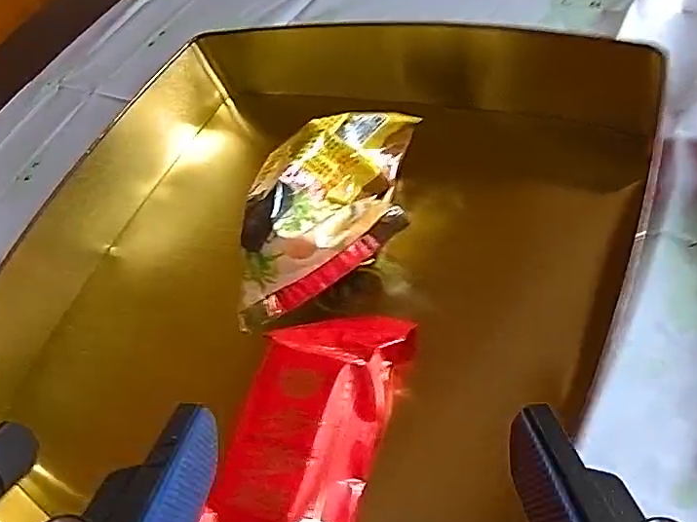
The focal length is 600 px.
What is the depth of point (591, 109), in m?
0.248
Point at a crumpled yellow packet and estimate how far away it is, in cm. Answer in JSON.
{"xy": [328, 201], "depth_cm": 23.6}
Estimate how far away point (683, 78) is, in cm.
26.1
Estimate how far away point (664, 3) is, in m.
0.294
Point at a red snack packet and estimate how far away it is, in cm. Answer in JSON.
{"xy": [308, 454], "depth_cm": 19.0}
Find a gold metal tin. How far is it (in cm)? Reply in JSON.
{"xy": [55, 279], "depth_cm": 29.8}
